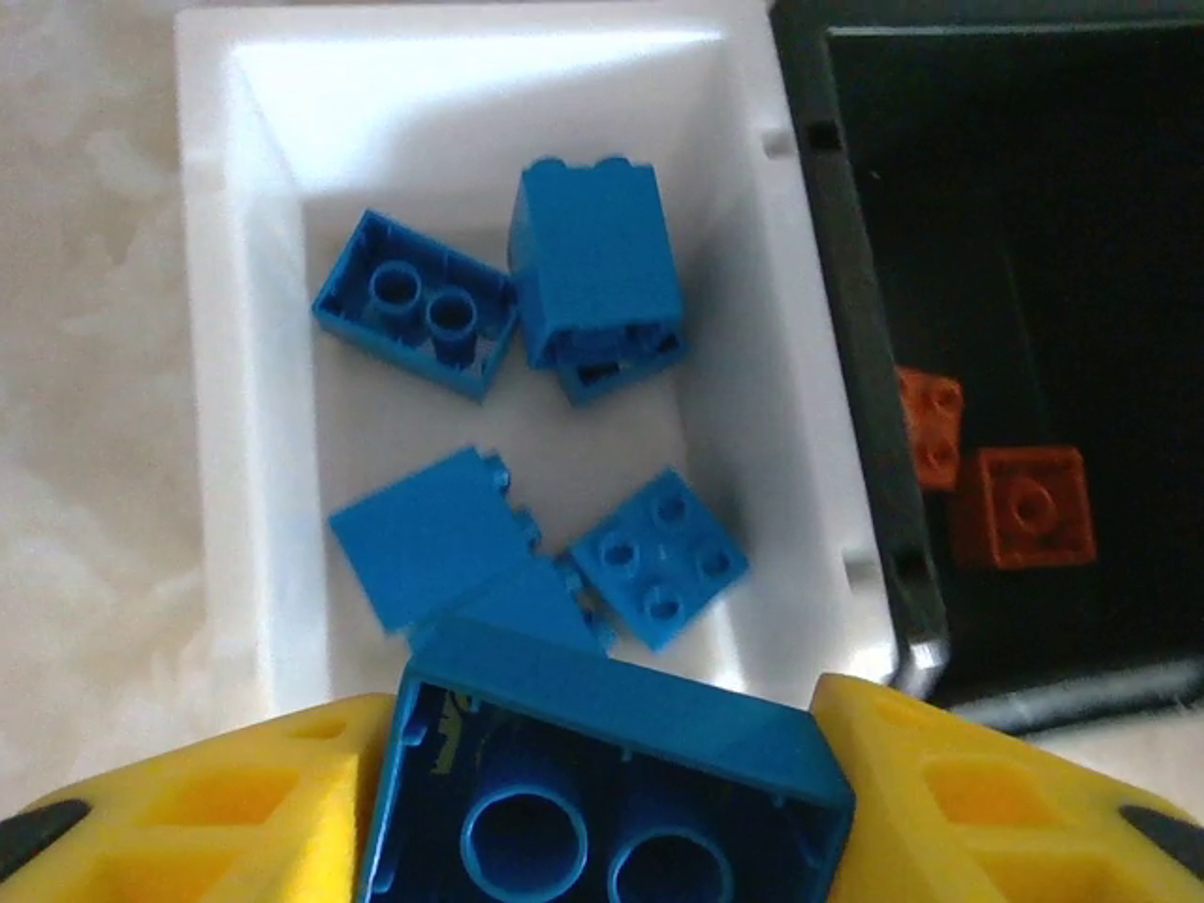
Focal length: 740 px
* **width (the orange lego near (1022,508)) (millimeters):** 37
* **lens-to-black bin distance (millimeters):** 224
